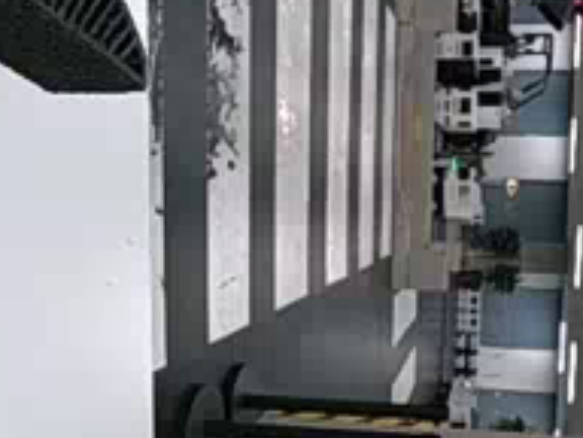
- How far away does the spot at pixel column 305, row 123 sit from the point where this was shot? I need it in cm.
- Roughly 364.0 cm from the viewpoint.
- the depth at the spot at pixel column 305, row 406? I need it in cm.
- It's about 270.1 cm away.
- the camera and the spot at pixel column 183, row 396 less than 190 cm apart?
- nope
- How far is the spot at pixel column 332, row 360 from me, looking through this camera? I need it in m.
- Depth: 4.304 m.
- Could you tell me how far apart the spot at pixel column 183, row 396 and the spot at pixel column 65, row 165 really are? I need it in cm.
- I get 196.4 cm.
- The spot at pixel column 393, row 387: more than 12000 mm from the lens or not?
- nope
